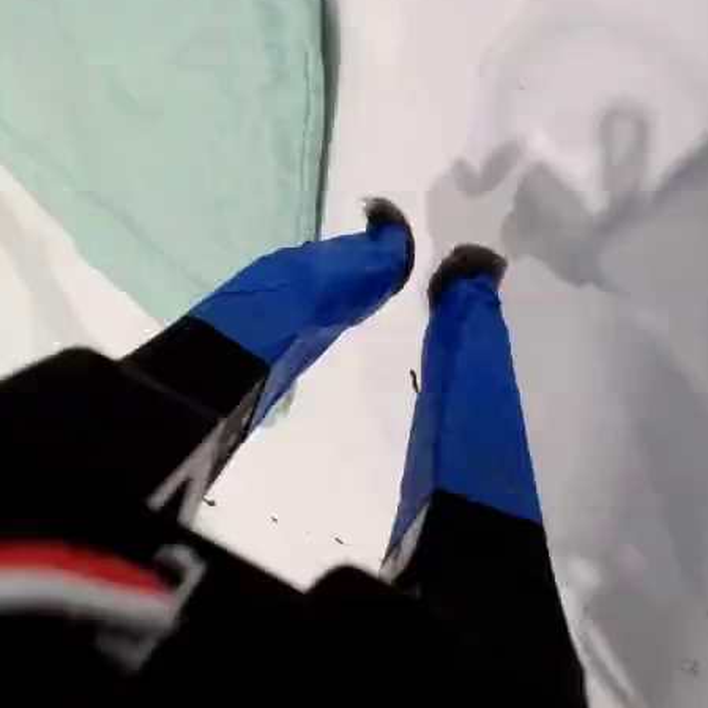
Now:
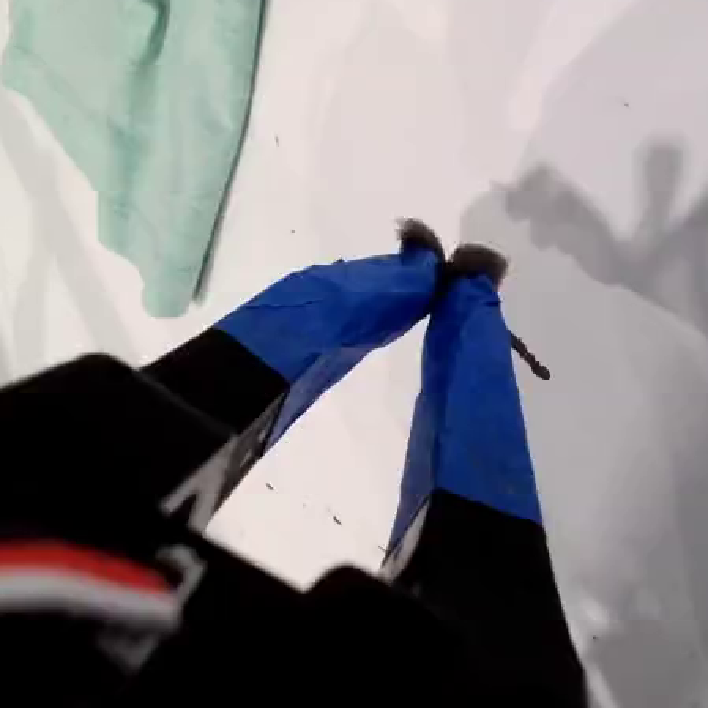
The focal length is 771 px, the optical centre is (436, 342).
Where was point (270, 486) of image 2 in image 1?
[274, 518]
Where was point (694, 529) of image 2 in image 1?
[652, 473]
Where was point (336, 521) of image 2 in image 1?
[339, 541]
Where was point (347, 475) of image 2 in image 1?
[338, 493]
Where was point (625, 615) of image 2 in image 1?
[608, 575]
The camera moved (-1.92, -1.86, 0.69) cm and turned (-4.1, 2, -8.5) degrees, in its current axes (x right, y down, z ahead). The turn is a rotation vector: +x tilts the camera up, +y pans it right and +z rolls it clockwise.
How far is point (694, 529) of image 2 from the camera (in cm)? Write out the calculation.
Match in image 1: (652, 473)
Lens distortion: small
Corrected for the turn = (652, 473) rotated by (4.1, -2, 8.5) degrees = (604, 444)
Parallax in x = 604 - 694 = -90 px
Pixels from centre = 604 - 436 = 168 px
Depth = (focal length * move right - pixels from centre * move ahead) / parallax = (771 * (-1.92) - 168 * 0.69) / (-90) = (-1480.32 - 115.92) / (-90) = -1596.24 / (-90) = 17.7 cm
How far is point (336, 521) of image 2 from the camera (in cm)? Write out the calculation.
Match in image 1: (339, 541)
Lens distortion: small
Corrected for the turn = (339, 541) rotated by (4.1, -2, 8.5) degrees = (289, 466)
Parallax in y = 466 - 521 = -55 px
Pixels from centre = 466 - 342 = 124 px
Depth = (focal length * move down - pixels from centre * move ahead) / parallax = (771 * (-1.86) - 124 * 0.69) / (-55) = (-1434.06 - 85.56) / (-55) = -1519.62 / (-55) = 27.6 cm
